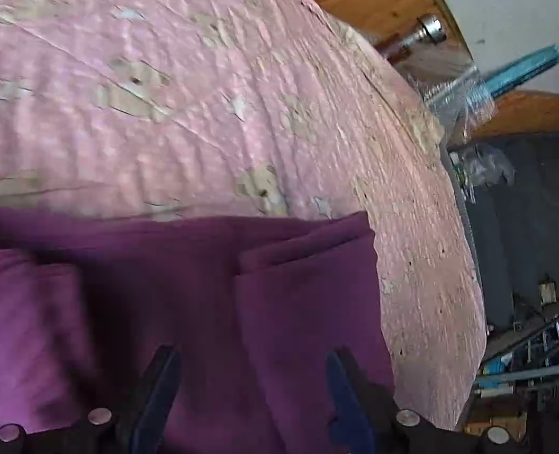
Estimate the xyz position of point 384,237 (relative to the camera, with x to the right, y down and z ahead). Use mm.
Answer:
(121, 10, 363)

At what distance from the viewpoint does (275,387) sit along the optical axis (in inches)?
6.44

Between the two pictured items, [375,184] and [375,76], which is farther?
[375,76]

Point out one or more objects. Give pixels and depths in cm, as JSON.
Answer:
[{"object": "pink bear-print quilt", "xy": [89, 61], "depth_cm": 16.4}, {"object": "purple fleece garment", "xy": [195, 284], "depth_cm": 15.2}, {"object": "plastic bag", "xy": [460, 98], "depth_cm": 80.9}]

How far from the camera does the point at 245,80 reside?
26.8cm

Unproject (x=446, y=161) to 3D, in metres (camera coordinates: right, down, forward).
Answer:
(0.450, -0.187, 0.786)

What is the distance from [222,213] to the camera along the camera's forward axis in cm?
20.5

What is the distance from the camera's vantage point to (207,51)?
0.807 ft

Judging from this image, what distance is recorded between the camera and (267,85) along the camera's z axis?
0.29 m

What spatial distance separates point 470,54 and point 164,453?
3.335 feet

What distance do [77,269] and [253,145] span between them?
0.552 feet

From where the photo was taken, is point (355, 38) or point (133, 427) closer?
point (133, 427)

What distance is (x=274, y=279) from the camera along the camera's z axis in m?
0.17

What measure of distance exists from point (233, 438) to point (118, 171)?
15.8 cm

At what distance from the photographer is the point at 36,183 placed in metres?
0.13

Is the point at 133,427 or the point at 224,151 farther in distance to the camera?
the point at 224,151

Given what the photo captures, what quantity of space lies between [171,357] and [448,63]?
2.994 feet

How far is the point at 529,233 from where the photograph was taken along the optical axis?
1466mm
